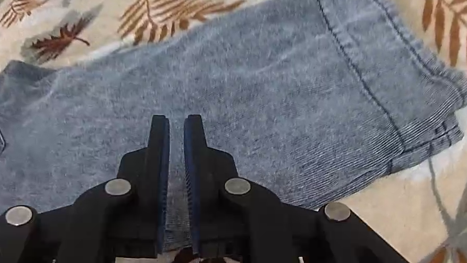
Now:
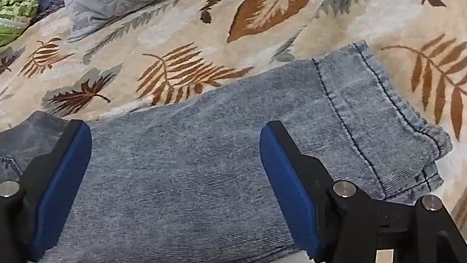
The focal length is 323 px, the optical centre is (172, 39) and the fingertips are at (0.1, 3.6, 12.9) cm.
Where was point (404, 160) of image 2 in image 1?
[423, 108]
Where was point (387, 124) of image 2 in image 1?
[400, 65]
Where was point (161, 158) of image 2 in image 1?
[144, 104]
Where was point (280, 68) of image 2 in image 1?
out of view
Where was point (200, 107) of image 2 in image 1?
[186, 44]
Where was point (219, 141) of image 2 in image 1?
[208, 83]
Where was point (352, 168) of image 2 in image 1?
[365, 115]
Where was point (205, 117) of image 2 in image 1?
[192, 55]
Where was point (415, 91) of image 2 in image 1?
[427, 30]
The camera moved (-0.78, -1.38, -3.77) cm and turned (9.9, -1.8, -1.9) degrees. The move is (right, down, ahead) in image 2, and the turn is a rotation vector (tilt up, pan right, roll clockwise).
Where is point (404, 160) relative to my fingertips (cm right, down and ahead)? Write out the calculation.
In image 1: (423, 108)
Lens distortion: noticeable, but triangulation still works here
With the camera's turn undone = (423, 108) rotated by (-9.9, 1.8, 1.9) degrees = (451, 181)
Disparity in x = 451 − 404 = 47 px
Pixels from centre = 451 − 172 = 279 px
Depth = (focal length × move right − pixels from centre × move ahead) / disparity = (323 × (-0.78) − 279 × (-3.77)) / 47 = (-251.94 − (-1051.83)) / 47 = 799.89 / 47 = 17.0 cm
Right of the camera ≈ 16.2 cm
Down from the camera ≈ 8.5 cm
Offset = (right, down, depth) − fingertips = (16.2, 8.5, 17.0) − (0.1, 3.6, 12.9) = (16.1, 4.9, 4.1) cm
Would the fingertips close on that exact spot? no
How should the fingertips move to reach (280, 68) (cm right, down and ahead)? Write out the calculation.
In image 1: out of view, so can't triangulate
Depth ≈ 30.1 cm
Right of the camera ≈ 10.5 cm
Down from the camera ≈ 2.9 cm
Offset = (right, down, depth) − fingertips = (10.5, 2.9, 30.1) − (0.1, 3.6, 12.9) = (10.4, -0.7, 17.2) cm
Would the fingertips close on that exact spot? no
